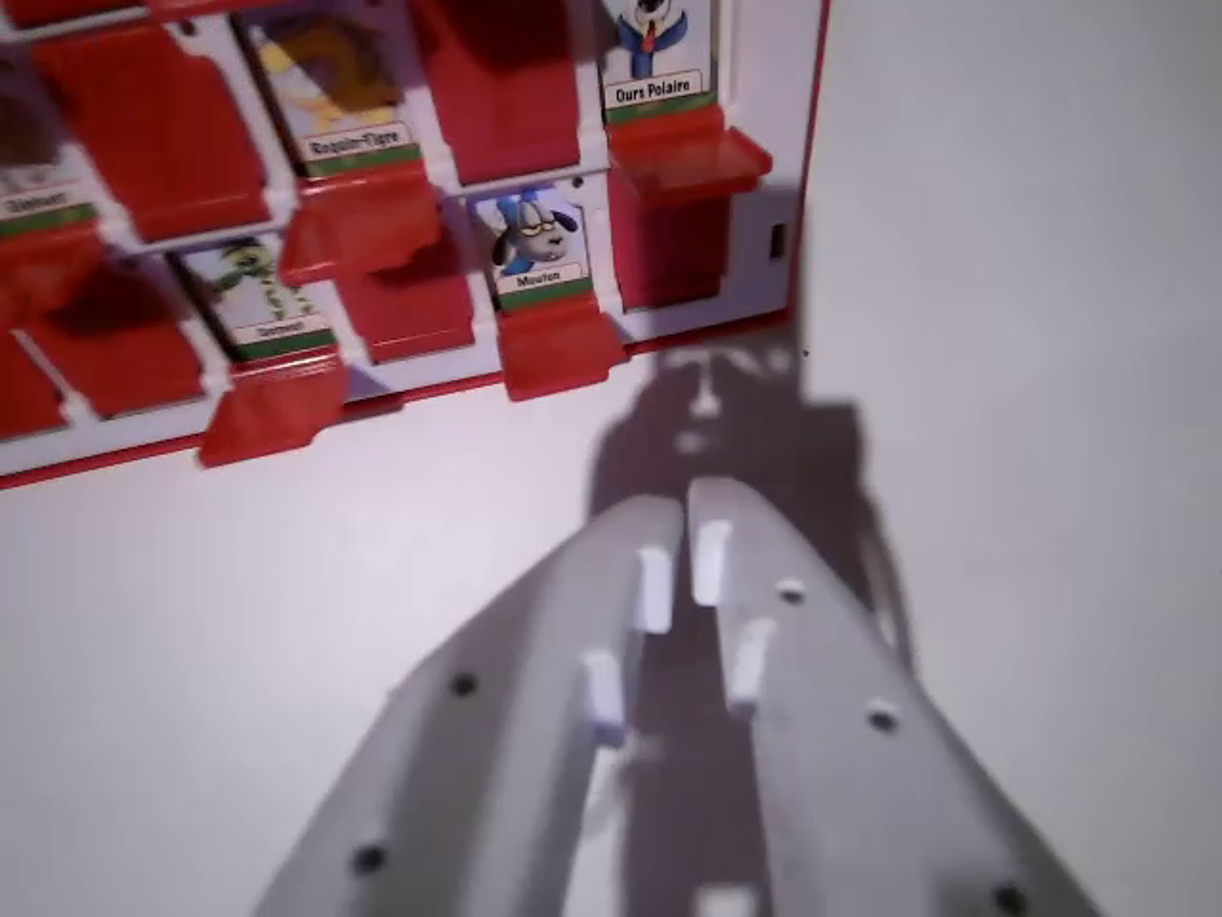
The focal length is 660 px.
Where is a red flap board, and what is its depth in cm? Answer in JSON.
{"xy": [155, 115], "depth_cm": 11.8}
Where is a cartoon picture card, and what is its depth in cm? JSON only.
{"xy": [659, 56], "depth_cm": 13.0}
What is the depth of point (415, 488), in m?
0.177
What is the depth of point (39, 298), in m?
0.120
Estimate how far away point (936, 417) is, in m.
0.191
